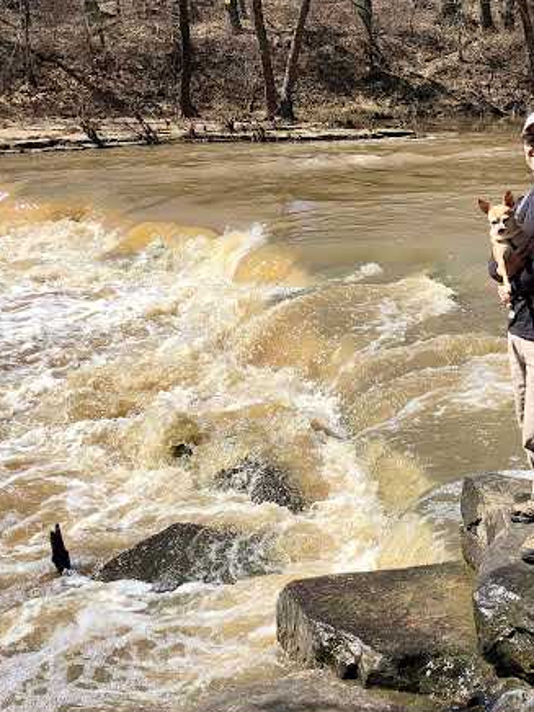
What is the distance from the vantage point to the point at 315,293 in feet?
30.5

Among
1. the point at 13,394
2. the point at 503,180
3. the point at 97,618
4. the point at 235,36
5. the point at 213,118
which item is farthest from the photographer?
the point at 235,36

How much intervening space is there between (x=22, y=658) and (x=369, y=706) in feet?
7.59

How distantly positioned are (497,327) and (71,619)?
435 centimetres

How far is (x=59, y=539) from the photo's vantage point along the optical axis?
5.68m

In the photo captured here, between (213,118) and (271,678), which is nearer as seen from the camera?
(271,678)

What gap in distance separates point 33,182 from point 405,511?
12.9 m

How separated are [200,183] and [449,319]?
28.4 ft

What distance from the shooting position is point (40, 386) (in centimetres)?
871

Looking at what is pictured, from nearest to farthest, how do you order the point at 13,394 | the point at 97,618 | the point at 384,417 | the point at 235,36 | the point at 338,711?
the point at 338,711, the point at 97,618, the point at 384,417, the point at 13,394, the point at 235,36

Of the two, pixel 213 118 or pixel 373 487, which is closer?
pixel 373 487

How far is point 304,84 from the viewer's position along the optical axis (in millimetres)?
30506

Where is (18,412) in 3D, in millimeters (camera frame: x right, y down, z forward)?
(-2103, 478, 8260)

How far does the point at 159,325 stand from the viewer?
997 cm

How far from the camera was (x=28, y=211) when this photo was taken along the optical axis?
14.9 m

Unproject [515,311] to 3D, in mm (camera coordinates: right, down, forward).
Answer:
(968, -175, 3605)

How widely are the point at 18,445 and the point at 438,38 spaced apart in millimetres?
29066

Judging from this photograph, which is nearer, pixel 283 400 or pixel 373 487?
pixel 373 487

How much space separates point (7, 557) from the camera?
6.04m

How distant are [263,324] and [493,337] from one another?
7.32 feet

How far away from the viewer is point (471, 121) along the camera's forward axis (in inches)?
1097

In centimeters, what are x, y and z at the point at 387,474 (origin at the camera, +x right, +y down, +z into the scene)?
(77, 76, 599)

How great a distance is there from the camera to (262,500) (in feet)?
20.7
